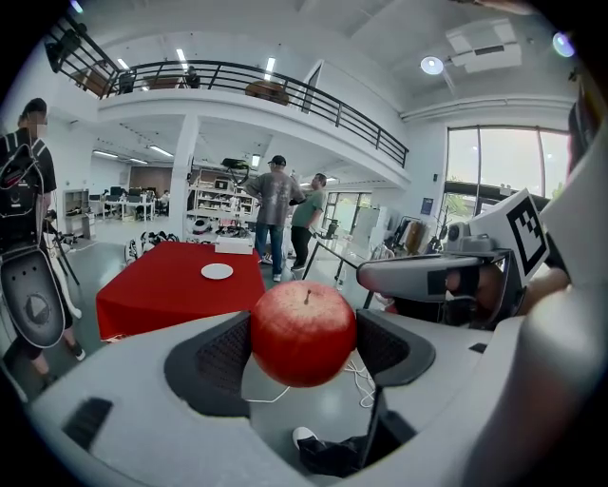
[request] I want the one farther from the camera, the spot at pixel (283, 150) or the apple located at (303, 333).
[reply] the spot at pixel (283, 150)
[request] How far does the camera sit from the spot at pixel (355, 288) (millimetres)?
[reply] about 2252 millimetres
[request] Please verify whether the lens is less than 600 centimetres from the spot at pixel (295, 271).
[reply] yes
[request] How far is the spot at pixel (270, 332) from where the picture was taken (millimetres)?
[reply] about 68 millimetres
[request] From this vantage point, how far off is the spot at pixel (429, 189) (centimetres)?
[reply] about 306.9 centimetres
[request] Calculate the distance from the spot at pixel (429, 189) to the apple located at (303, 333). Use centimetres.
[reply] about 481.4 centimetres
